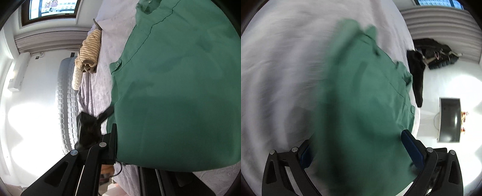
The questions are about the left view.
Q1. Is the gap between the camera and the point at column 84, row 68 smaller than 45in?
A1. Yes.

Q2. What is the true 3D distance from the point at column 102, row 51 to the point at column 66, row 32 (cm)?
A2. Approx. 138.4cm.

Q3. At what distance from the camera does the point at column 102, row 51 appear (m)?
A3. Approx. 0.532m.

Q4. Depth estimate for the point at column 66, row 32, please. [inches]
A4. Approx. 43.9in.

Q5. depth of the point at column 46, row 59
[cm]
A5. Approx. 127.4cm.

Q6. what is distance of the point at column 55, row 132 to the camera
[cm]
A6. Approx. 111.9cm.

